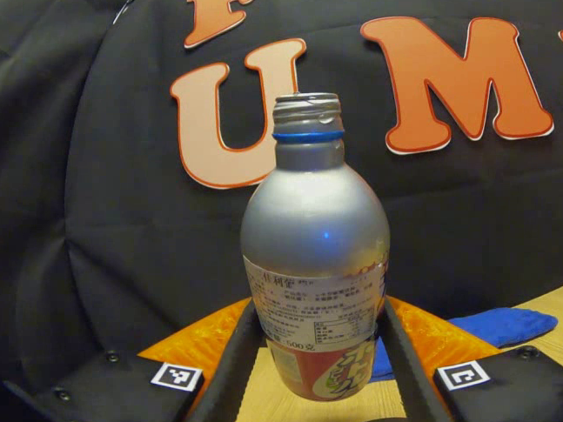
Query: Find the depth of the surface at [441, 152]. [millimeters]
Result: 374
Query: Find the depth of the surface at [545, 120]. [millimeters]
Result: 313
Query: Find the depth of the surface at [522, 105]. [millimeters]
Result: 323
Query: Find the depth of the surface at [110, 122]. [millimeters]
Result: 506
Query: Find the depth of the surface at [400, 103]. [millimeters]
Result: 380
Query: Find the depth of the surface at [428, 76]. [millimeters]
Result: 361
